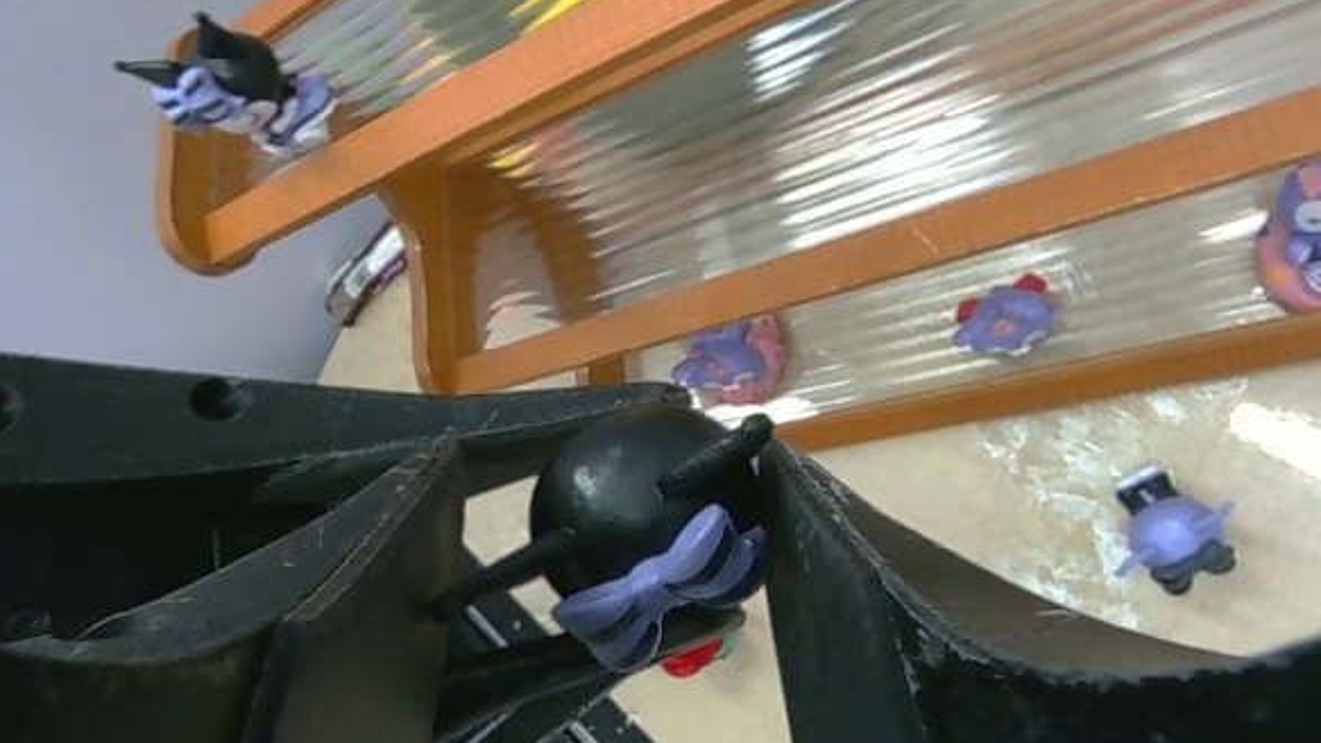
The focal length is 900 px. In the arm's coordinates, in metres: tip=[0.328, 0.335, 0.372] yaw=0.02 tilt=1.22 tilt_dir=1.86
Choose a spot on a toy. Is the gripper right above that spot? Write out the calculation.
Toy: at (1177, 533)
Where the gripper would land: (605, 451)
Gap right in the image ≈ 0.059 m
Gap up in the image ≈ -0.002 m
Image right, in the arm's axes = (cos(yaw), sin(yaw)) = (cos(0.02), sin(0.02)) = (1.000, 0.020)
Image up, in the arm's axes = (-sin(yaw), cos(yaw)) = (-0.020, 1.000)
Move = gap right · image right + gap up · image up = 0.059 · (1.000, 0.020) + (-0.002) · (-0.020, 1.000) = (0.059, -0.001) m
New position = tip + move = (0.328, 0.335) + (0.059, -0.001) = (0.387, 0.334) m
Length of the move = √(0.059² + (-0.001)²) = 0.059 m
Lined up (within 0.02 m)? 0.059 ≥ 0.02, so no
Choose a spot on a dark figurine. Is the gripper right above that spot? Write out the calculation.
Dark figurine: at (649, 501)
Where the gripper would land: (605, 451)
Gap right in the image ≈ 0.017 m
Gap up in the image ≈ -0.010 m
Image right, in the arm's axes = (cos(yaw), sin(yaw)) = (cos(0.02), sin(0.02)) = (1.000, 0.020)
Image up, in the arm's axes = (-sin(yaw), cos(yaw)) = (-0.020, 1.000)
Move = gap right · image right + gap up · image up = 0.017 · (1.000, 0.020) + (-0.010) · (-0.020, 1.000) = (0.017, -0.010) m
New position = tip + move = (0.328, 0.335) + (0.017, -0.010) = (0.345, 0.325) m
Length of the move = √(0.017² + (-0.010)²) = 0.01972 m
Lined up (within 0.02 m)? 0.01972 < 0.02, so yes
